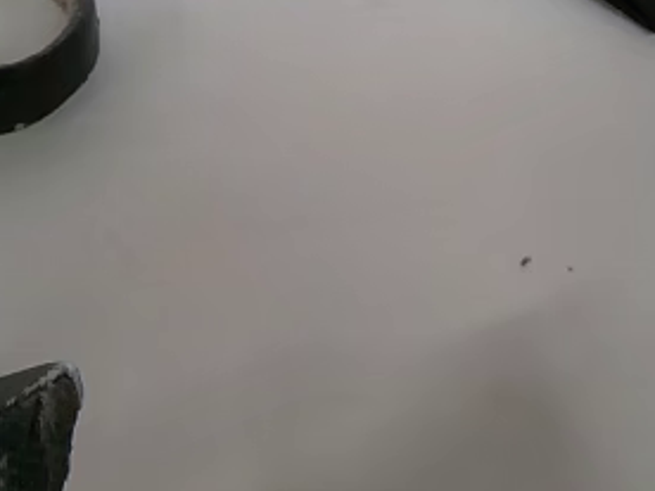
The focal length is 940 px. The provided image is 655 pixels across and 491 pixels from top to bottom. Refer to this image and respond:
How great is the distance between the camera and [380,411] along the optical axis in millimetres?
122

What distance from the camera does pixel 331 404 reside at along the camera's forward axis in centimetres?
12.2

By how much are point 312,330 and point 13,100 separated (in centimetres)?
5.2

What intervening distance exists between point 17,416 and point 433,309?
65 mm

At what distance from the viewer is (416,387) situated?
0.408ft

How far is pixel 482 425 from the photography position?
0.122 meters

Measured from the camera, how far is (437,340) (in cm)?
12.8

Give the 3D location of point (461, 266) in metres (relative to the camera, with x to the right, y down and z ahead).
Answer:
(0.019, 0.003, 0.136)

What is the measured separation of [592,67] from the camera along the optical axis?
0.536 ft

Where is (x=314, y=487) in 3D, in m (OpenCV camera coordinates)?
(-0.002, 0.030, 0.116)

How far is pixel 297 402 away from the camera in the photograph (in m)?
0.121

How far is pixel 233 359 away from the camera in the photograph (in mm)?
123

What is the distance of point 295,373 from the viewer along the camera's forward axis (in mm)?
123

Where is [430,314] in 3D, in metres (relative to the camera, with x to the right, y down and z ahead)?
(0.015, 0.010, 0.131)
